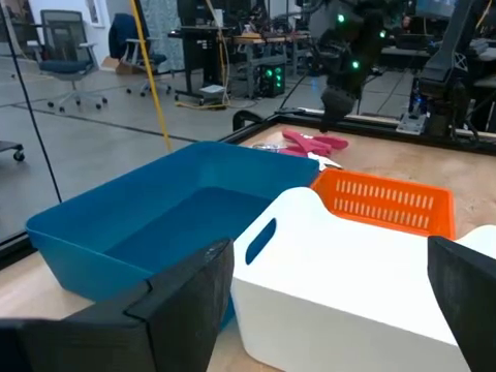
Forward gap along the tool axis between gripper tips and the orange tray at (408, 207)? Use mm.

285 mm

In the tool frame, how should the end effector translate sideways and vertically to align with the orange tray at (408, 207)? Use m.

Right: 0.126 m / down: 0.106 m

